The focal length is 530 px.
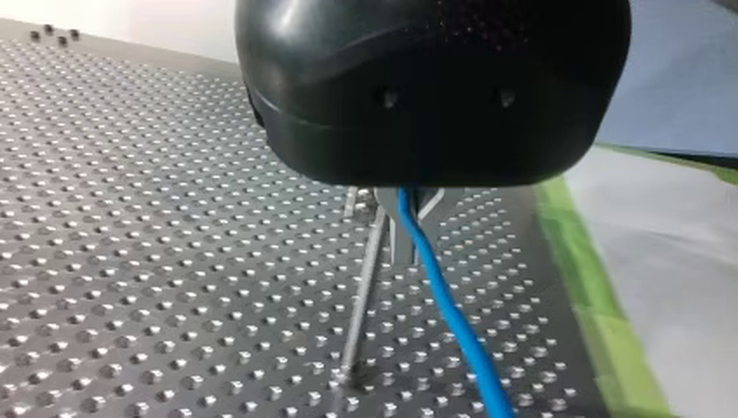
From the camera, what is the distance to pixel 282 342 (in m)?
0.302

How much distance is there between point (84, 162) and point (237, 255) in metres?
0.160

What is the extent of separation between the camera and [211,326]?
30.2cm

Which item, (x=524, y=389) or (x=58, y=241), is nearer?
(x=524, y=389)

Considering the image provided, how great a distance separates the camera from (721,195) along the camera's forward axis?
0.641m

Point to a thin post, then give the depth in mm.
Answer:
(366, 279), 252 mm

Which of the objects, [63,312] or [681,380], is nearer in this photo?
[63,312]

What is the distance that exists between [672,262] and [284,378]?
0.376 metres

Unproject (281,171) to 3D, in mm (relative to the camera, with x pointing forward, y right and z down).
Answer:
(463, -82, -47)

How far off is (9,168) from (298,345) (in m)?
0.265

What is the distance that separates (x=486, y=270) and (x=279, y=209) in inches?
6.55

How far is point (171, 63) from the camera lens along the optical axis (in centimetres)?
61.6

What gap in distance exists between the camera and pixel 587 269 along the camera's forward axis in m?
0.428

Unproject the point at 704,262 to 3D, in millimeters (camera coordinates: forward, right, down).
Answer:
(495, 307, 34)

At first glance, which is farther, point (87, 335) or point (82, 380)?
point (87, 335)

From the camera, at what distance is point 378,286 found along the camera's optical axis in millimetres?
360

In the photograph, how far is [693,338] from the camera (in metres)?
0.386

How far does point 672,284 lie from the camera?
444mm
